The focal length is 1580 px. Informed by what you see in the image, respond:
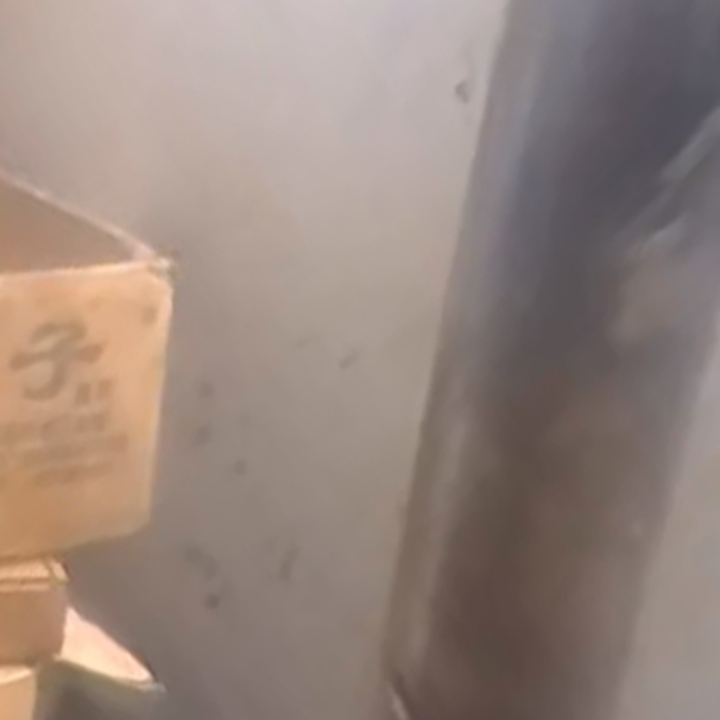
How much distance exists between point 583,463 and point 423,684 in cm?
7.2

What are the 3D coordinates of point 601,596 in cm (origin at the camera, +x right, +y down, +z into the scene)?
(5.8, 5.8, 38.9)

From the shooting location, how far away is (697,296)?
36.4 cm

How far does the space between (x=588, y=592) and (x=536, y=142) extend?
10.8cm

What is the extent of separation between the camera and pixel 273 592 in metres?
1.26

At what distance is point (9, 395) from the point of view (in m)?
0.67

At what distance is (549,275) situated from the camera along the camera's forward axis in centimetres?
36.8

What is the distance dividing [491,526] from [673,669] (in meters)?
0.66

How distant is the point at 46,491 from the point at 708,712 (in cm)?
47.8

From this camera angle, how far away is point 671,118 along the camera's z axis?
352 millimetres

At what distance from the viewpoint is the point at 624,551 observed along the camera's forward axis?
1.261 feet

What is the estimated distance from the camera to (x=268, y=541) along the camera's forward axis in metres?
1.27

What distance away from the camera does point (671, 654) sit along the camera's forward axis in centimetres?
101.3

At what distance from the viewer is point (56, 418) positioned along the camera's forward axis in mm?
698

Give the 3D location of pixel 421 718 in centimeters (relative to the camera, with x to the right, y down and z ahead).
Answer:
(1.6, 9.2, 40.4)

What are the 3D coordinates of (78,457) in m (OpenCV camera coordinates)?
(-0.129, 0.045, 0.715)
